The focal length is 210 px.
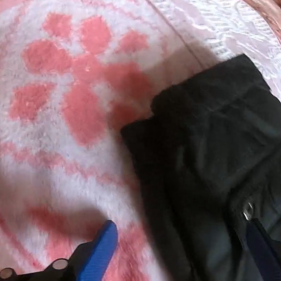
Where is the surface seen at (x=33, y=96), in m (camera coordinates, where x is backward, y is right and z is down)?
(-0.127, -0.074, -0.031)

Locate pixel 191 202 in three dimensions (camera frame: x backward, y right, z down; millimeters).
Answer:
(-114, 29, 36)

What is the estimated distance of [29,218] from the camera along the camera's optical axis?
0.326 ft

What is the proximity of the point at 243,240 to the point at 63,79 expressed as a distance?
16.7 cm

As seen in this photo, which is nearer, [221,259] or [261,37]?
[221,259]

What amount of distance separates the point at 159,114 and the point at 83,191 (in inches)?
2.69

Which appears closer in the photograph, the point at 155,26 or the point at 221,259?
the point at 221,259

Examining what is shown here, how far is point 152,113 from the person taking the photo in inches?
6.31

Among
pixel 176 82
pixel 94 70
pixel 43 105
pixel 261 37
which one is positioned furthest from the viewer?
pixel 261 37

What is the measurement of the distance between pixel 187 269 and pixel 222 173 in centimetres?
6.5

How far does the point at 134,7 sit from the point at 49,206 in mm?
218

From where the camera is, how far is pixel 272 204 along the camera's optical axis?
0.412 ft

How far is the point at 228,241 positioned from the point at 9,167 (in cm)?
14.3

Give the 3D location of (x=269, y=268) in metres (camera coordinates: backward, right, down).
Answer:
(-0.063, 0.053, 0.054)

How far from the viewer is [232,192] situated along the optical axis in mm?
119

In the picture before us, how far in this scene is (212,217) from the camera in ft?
0.370

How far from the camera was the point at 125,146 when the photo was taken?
0.141 metres

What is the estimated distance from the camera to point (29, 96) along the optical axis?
0.412ft

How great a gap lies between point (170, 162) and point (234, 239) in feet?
0.219

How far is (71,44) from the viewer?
15.5cm

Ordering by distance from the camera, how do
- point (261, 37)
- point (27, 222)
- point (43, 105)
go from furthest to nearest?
point (261, 37)
point (43, 105)
point (27, 222)

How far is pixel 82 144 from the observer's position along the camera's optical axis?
130 millimetres

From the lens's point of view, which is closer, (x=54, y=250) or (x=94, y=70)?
(x=54, y=250)
